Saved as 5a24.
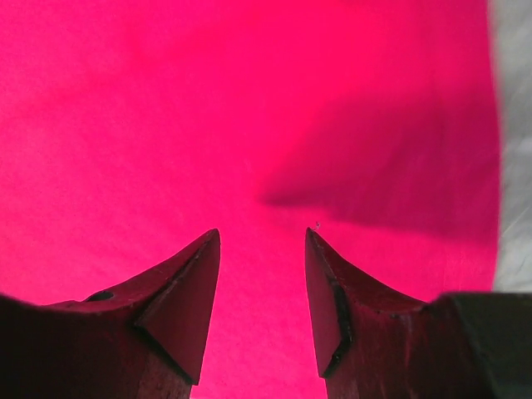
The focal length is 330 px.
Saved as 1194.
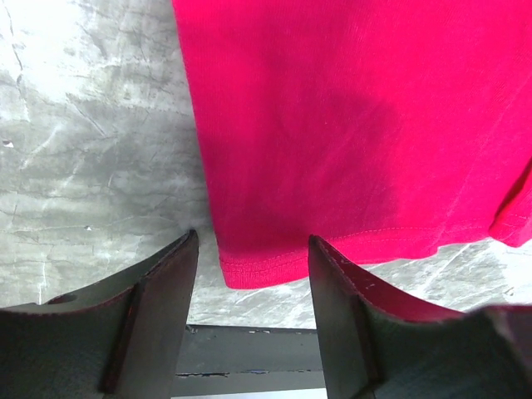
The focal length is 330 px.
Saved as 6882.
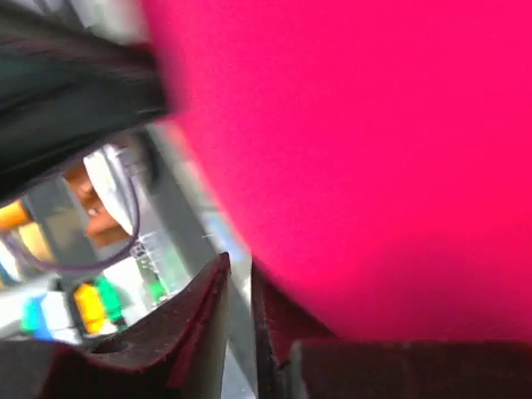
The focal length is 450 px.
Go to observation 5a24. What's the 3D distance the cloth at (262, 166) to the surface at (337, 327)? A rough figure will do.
approx 4 inches
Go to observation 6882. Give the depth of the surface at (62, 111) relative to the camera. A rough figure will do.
It's roughly 6 inches from the lens.
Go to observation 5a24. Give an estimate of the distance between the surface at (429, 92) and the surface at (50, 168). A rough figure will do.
About 8 inches, straight-line.
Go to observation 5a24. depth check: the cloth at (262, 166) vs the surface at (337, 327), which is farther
That's the cloth at (262, 166).
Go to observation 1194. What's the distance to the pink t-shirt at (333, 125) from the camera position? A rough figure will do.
The camera is 5 inches from the pink t-shirt at (333, 125).
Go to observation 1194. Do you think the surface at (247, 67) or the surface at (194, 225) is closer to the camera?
The surface at (247, 67), by the look of it.
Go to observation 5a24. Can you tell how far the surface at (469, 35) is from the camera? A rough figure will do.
I'd estimate 4 inches.
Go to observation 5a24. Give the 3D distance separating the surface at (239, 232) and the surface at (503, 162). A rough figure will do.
They're about 5 inches apart.
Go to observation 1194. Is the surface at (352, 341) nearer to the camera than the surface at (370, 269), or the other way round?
The surface at (352, 341) is closest.
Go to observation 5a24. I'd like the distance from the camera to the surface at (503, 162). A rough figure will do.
Depth: 5 inches.
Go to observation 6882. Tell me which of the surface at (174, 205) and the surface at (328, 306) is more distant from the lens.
It would be the surface at (174, 205).
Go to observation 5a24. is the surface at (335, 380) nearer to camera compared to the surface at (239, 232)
yes
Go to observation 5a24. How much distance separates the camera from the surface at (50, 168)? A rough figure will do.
Roughly 8 inches from the viewpoint.
